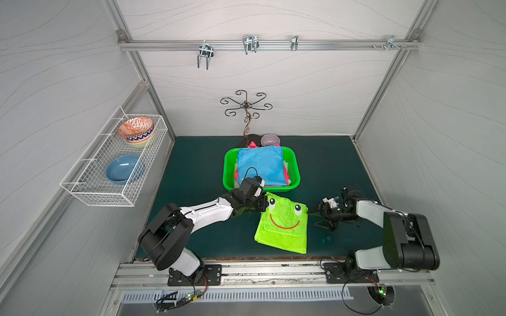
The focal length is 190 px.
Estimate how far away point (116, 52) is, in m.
0.780
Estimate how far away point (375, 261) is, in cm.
55.8
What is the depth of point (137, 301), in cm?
70.3
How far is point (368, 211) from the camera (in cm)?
61.5
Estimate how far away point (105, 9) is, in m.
0.713
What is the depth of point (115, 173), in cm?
65.9
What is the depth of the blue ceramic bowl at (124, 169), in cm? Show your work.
Endpoints: (105, 169), (144, 169)
True size ~ 13.5 cm
Apparent size = 144 - 105 = 39 px
Depth = focal length * true size / apparent size = 190 * 13.5 / 39 = 65.8 cm
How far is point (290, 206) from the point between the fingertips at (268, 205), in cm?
11.2
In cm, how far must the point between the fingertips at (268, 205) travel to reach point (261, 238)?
14.2
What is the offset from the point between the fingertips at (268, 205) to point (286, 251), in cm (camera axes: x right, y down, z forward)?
7.2, 17.8, -6.1
